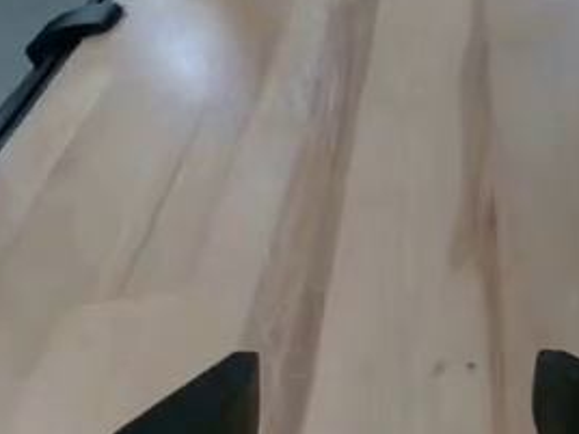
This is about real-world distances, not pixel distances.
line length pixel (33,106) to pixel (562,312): 30.0 cm
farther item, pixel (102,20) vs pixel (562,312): pixel (102,20)
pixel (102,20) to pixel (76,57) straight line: 2.8 cm
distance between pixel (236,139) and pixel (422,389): 14.4 cm
